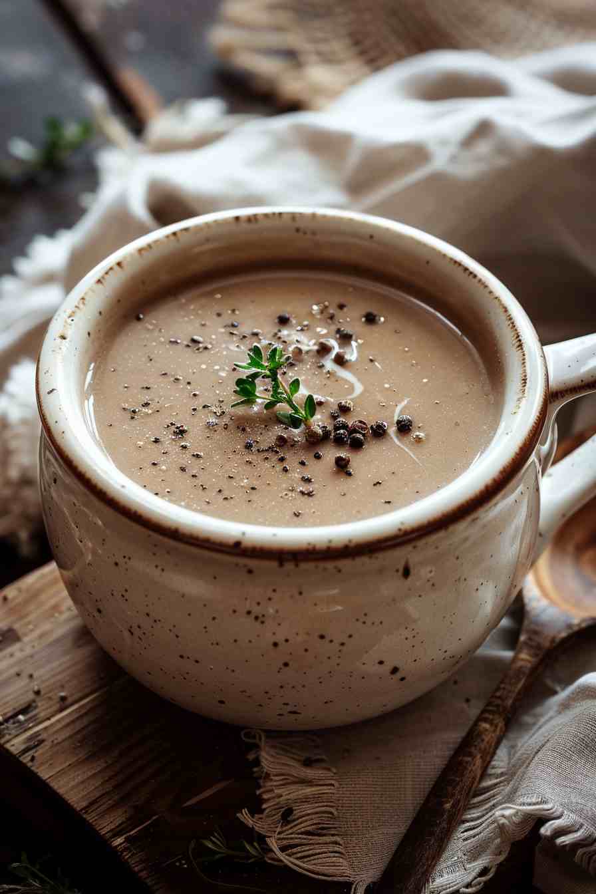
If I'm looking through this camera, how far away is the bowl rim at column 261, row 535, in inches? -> 13.4 in
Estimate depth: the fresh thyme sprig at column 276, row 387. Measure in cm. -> 38.7 cm
